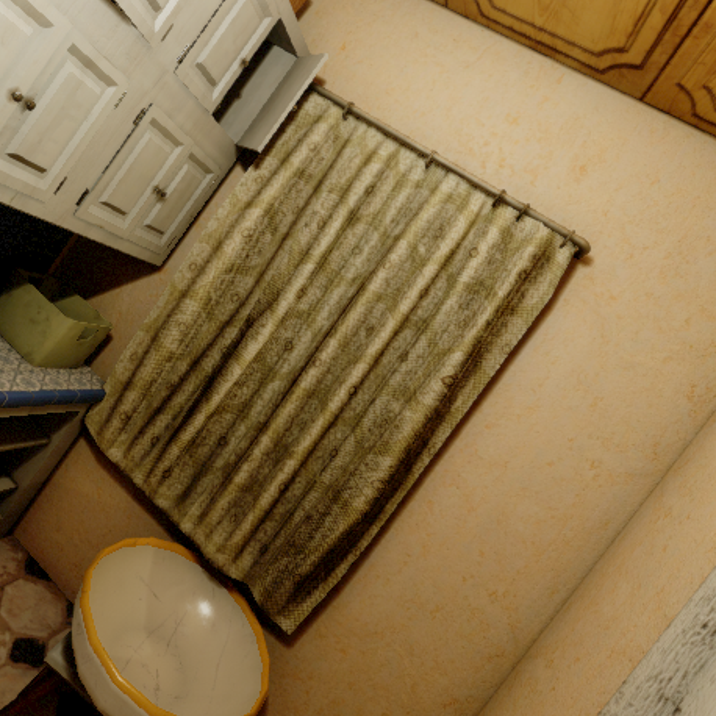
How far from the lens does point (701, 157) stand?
1812mm

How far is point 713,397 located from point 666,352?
193mm

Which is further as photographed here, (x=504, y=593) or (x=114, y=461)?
(x=114, y=461)

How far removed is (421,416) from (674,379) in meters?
0.85

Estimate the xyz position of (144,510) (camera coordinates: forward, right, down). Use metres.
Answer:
(2.08, -0.90, 0.63)

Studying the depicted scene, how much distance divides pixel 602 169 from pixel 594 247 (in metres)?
0.29

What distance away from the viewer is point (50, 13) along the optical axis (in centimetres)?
103

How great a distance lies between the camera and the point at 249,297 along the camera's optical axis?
78.7 inches

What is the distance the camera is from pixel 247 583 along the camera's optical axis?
1.92 m

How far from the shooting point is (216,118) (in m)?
2.01

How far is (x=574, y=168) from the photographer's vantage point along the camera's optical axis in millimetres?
1873

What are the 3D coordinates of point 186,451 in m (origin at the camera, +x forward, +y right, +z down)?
(1.90, -0.66, 0.35)

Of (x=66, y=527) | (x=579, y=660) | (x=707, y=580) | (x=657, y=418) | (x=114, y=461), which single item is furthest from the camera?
(x=66, y=527)

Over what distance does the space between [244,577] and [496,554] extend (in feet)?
2.99

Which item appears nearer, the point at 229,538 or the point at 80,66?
the point at 80,66

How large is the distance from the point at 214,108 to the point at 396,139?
70cm

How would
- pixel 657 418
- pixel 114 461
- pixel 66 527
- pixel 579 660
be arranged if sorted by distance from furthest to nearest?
pixel 66 527, pixel 114 461, pixel 657 418, pixel 579 660

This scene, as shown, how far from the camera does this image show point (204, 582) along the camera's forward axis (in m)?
1.98

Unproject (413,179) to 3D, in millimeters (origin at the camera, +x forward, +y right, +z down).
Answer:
(1888, 205, -693)

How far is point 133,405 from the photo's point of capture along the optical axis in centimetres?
202

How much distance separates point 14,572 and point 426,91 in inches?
102

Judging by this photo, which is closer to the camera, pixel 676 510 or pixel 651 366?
pixel 676 510

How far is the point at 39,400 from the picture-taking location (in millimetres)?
1678
